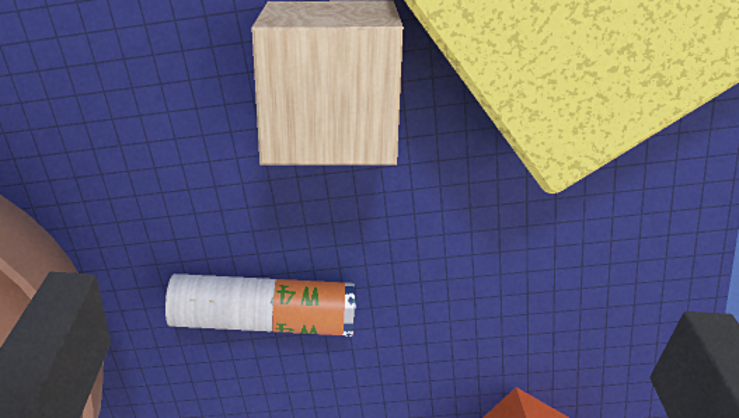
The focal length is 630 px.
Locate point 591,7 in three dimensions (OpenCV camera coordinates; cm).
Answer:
(5.2, -4.8, 15.3)

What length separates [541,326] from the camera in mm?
242

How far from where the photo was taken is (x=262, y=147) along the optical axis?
0.541 ft

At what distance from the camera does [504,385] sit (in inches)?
10.07

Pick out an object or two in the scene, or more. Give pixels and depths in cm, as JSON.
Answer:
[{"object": "battery", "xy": [261, 305], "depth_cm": 21.4}, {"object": "block", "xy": [328, 82], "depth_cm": 15.7}]

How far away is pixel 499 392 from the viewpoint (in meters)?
0.258

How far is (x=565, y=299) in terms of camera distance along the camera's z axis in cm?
23.7

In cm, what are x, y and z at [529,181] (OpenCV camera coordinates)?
(5.2, -0.9, 21.4)

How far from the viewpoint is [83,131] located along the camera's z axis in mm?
199

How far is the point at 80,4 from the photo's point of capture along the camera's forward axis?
0.592ft

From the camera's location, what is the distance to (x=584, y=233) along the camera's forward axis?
224 mm
